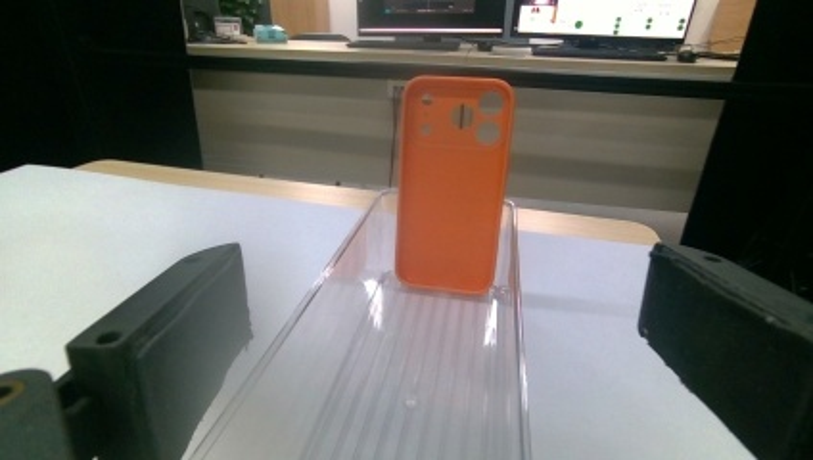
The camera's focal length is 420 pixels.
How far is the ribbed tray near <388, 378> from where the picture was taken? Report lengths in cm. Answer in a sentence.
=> The ribbed tray near <388, 378> lies at roughly 24.7 centimetres from the camera.
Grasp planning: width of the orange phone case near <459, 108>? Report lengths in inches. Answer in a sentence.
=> The physical width of the orange phone case near <459, 108> comes out to 2.8 inches.
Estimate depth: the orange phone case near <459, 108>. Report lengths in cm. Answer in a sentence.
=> Seen from the camera, the orange phone case near <459, 108> lies at a depth of 28.4 centimetres.
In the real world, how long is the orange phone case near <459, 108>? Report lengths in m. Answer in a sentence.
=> The real-world length of the orange phone case near <459, 108> comes to approximately 0.152 metres.
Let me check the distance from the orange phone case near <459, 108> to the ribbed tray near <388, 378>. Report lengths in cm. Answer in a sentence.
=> The orange phone case near <459, 108> and the ribbed tray near <388, 378> sit about 18.1 centimetres from each other.
